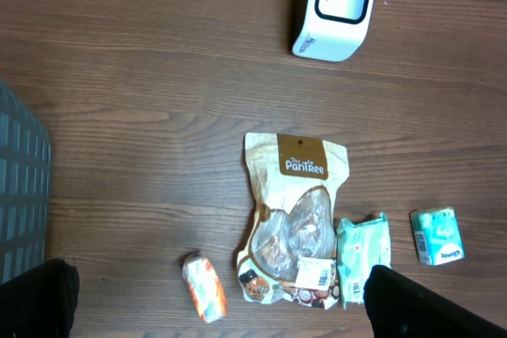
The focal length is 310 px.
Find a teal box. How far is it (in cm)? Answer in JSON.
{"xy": [439, 247], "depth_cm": 42.5}
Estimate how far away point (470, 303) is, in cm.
45.5
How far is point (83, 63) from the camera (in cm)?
40.6
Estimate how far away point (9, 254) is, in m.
0.248
